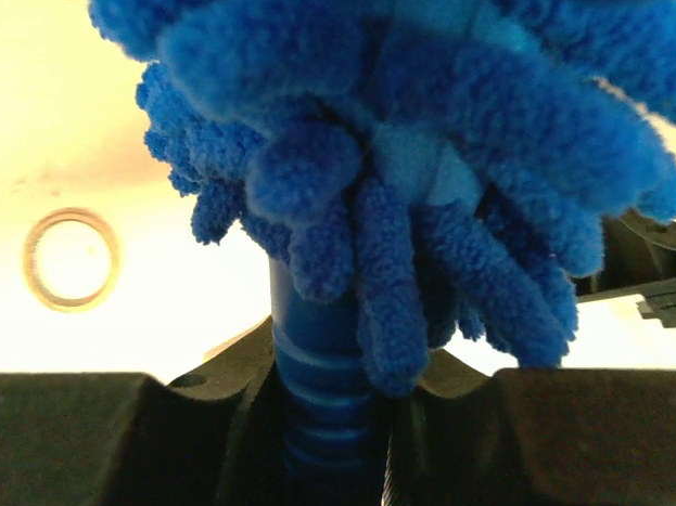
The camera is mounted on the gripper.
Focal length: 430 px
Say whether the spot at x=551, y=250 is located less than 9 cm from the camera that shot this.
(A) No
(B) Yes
B
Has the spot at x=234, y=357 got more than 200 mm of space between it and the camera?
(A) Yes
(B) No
B
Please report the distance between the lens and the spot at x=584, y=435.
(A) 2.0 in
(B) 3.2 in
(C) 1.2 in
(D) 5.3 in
C
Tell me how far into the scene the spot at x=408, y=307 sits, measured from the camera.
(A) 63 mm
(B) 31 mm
A
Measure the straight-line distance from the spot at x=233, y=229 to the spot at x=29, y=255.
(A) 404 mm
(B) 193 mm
B
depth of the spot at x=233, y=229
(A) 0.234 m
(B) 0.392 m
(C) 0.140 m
B
